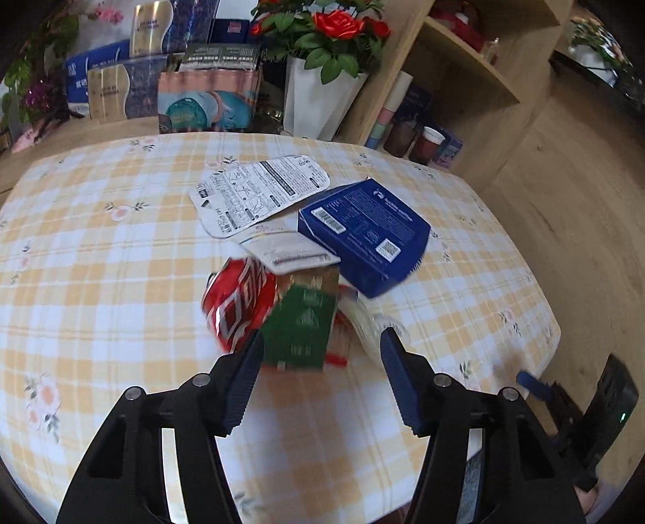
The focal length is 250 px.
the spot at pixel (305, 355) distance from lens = 0.132 m
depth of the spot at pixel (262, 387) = 0.181 m
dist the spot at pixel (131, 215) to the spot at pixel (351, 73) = 0.389 m
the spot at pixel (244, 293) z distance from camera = 0.173 m
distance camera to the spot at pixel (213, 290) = 0.166 m
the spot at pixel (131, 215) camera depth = 0.230 m
